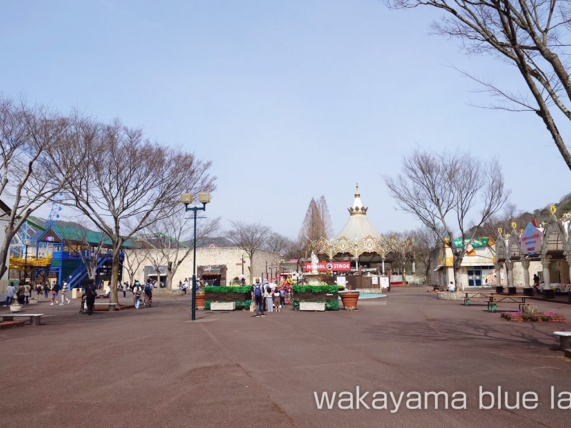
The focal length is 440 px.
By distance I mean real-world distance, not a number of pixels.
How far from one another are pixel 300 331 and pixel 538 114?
8.81 meters

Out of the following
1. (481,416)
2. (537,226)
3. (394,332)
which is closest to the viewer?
(481,416)

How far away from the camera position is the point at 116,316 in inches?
796

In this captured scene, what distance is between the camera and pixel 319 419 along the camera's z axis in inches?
205

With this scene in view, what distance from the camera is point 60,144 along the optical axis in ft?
61.1

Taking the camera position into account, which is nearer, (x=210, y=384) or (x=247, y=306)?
(x=210, y=384)

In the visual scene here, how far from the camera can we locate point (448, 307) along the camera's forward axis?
22.7 meters

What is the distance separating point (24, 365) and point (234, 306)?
14533 millimetres

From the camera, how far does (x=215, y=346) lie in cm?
1071

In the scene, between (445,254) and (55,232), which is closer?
(445,254)

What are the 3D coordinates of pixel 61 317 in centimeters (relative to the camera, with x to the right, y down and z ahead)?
(-1046, 484, 2045)

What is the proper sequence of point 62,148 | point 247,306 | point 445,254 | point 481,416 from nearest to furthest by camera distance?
point 481,416
point 62,148
point 247,306
point 445,254

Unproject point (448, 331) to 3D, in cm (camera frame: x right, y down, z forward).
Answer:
(478, 346, 1295)

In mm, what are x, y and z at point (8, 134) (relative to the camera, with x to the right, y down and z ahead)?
(-10057, -2889, 15864)

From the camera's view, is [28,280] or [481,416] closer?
[481,416]

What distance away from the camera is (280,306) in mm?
23342

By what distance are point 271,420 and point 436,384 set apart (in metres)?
2.86

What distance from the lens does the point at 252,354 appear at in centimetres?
952

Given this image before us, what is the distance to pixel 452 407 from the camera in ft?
18.4

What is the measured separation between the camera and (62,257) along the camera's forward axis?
57.5 m

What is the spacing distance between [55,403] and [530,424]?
6060 millimetres

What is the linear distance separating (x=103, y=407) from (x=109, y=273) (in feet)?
214

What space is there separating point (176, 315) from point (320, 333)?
9.89 meters
